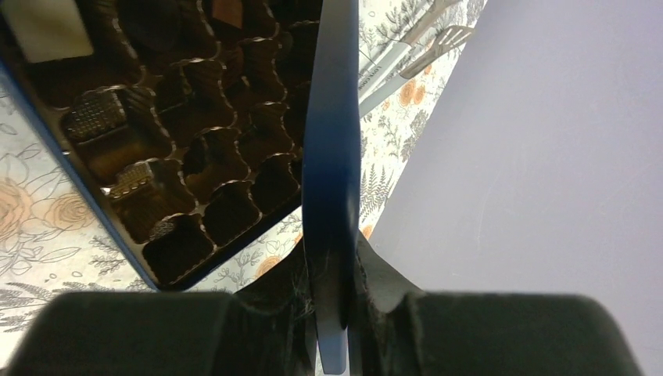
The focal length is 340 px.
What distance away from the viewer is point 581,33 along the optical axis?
53.3 centimetres

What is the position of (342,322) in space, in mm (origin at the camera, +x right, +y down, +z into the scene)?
(3, 41, 108)

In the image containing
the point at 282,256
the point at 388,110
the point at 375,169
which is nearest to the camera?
the point at 282,256

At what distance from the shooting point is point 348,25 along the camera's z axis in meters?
0.104

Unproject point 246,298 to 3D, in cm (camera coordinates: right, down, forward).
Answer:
(-1.8, 2.2, 7.1)

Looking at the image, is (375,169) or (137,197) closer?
(137,197)

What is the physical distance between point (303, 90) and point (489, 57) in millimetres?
487

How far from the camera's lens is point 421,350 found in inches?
1.24

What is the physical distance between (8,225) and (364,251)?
8.16 inches

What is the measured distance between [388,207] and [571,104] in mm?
333

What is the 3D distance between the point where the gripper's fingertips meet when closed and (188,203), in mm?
118

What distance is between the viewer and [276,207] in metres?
0.278

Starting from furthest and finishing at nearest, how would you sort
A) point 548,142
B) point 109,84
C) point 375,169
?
point 548,142 > point 375,169 > point 109,84

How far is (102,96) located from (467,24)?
52.9cm

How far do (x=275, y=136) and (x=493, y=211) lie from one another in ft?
1.478

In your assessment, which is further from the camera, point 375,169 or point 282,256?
point 375,169

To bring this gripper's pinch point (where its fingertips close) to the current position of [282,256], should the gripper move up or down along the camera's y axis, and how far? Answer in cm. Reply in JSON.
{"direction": "down", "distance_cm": 6.0}

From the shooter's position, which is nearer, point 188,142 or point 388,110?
point 188,142

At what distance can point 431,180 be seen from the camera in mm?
632

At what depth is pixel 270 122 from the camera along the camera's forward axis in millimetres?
254

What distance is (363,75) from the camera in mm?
375

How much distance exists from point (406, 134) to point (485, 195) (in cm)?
18.3

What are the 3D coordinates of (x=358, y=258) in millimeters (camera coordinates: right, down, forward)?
(7, 20, 101)

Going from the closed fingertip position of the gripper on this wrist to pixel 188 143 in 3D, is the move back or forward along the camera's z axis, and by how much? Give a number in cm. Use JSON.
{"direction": "forward", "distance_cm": 4.9}

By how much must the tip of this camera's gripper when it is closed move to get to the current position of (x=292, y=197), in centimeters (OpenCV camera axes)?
(-3.5, -1.4, 13.8)

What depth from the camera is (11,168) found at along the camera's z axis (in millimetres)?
178

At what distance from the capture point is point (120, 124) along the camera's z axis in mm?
204
